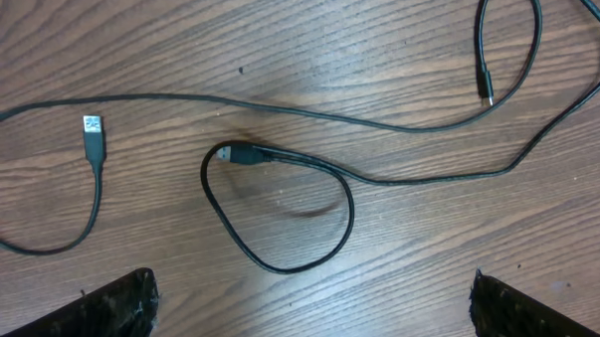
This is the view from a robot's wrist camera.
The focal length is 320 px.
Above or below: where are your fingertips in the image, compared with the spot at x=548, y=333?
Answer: above
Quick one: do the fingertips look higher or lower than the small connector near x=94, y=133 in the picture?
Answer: lower
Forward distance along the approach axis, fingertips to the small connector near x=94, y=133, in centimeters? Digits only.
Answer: 18.3
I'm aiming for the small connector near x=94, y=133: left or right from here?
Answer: left
